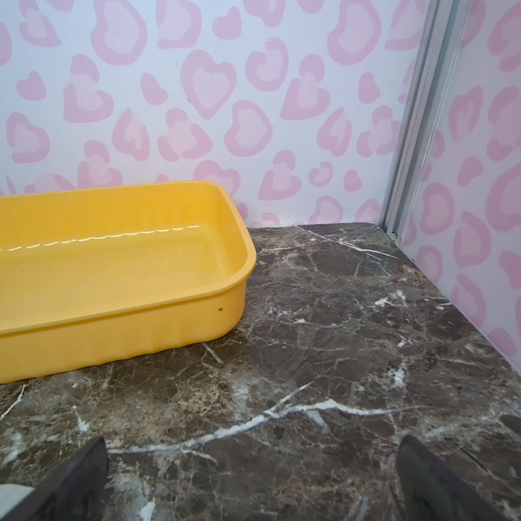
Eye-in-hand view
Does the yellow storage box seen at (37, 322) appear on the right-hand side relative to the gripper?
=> nope
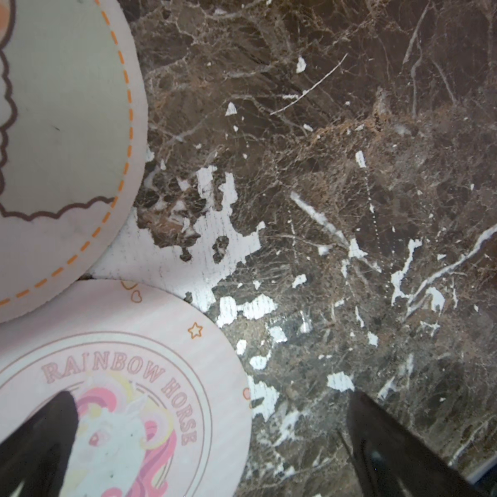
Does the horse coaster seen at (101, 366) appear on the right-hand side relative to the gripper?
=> nope
